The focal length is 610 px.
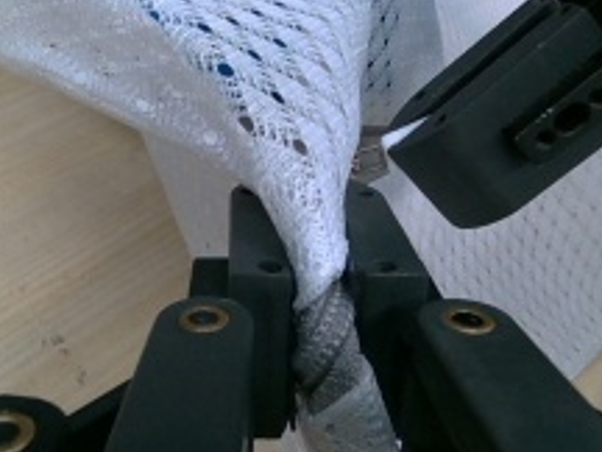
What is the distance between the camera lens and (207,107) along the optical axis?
0.323 feet

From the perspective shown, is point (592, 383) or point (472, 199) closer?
point (472, 199)

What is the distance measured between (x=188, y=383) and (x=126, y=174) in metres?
0.13

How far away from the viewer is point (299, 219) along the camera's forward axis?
0.09 meters

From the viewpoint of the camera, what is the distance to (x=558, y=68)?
3.98 inches

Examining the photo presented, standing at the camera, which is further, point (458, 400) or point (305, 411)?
point (305, 411)

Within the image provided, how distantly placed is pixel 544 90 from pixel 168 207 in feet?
0.37

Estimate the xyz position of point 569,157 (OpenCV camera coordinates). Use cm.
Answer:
(4.5, -1.2, 10.5)

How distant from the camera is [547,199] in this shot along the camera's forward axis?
251 mm

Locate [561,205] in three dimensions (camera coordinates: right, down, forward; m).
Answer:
(0.105, -0.008, 0.251)

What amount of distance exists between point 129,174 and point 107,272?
0.108 ft

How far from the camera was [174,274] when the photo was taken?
0.17 m

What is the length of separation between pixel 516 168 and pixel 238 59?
0.05m

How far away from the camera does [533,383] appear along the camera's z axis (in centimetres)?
6.6

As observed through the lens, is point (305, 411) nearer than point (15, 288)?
Yes

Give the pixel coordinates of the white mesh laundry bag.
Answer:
(229, 20)

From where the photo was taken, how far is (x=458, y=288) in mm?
211

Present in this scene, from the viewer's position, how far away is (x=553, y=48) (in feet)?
0.33
